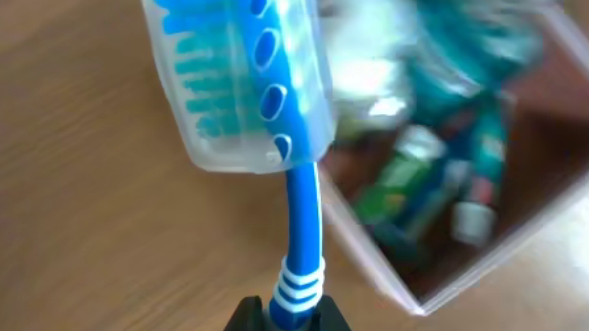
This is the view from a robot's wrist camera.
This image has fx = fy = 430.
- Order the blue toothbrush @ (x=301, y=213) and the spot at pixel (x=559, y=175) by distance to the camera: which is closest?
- the blue toothbrush @ (x=301, y=213)
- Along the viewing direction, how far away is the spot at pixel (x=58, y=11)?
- 0.359 metres
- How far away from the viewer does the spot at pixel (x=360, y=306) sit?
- 0.333 metres
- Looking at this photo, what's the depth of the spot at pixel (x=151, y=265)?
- 0.331 metres
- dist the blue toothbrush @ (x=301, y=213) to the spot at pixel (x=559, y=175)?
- 0.308 metres
